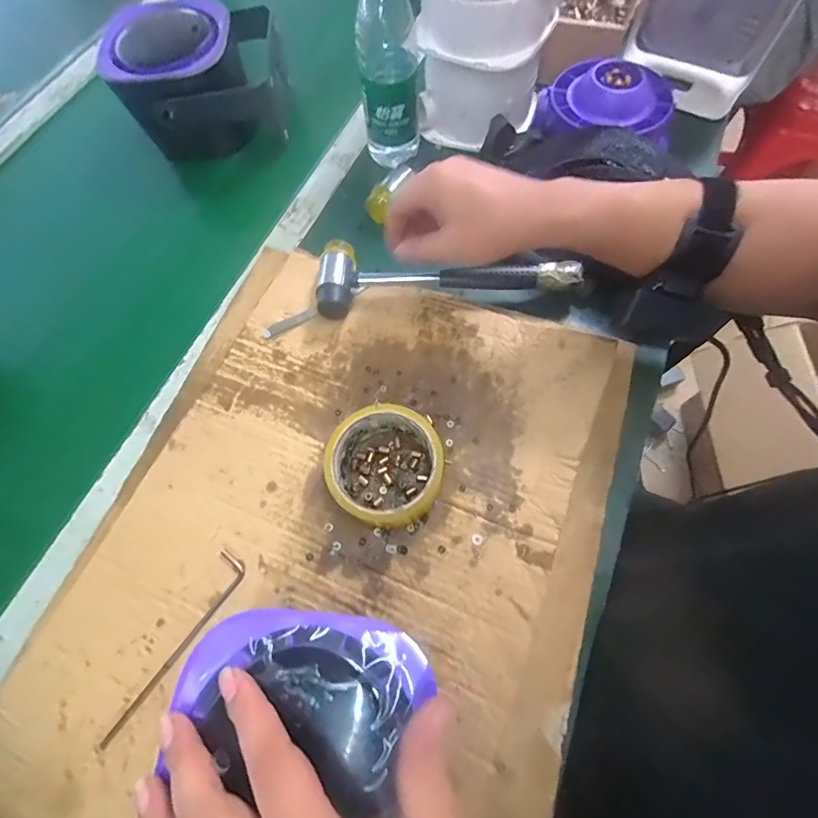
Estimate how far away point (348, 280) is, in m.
0.394
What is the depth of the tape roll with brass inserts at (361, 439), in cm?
33.6
